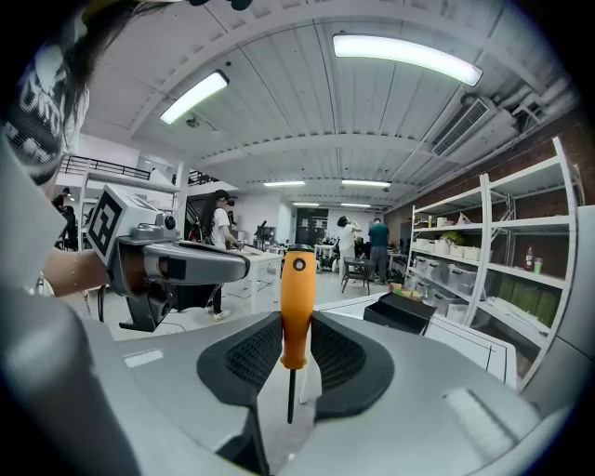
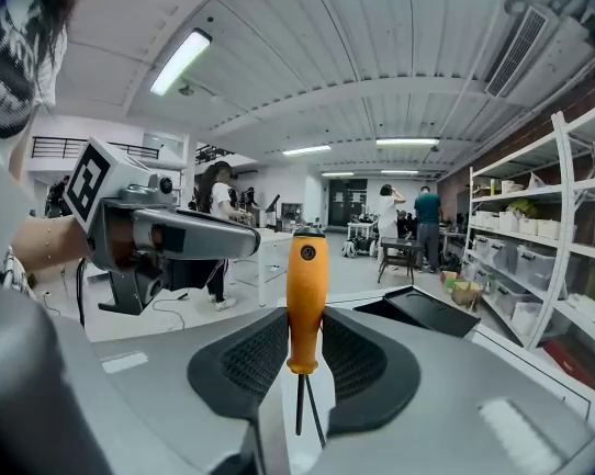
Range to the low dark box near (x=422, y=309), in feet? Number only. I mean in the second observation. 1.2
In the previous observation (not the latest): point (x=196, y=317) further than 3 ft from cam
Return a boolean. true
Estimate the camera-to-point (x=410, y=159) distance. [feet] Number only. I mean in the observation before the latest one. 7.3
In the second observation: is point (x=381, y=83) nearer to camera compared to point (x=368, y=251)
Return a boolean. true
